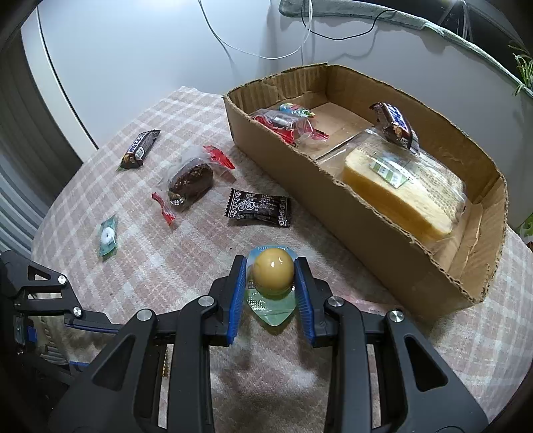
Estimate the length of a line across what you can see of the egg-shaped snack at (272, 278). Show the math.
Real size ~ 2.9 cm
Edges: (272, 247), (272, 296)
Apparent size = 296 - 247 = 49 px
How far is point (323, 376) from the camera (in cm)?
9.7
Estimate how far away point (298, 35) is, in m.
0.466
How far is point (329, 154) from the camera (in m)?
0.194
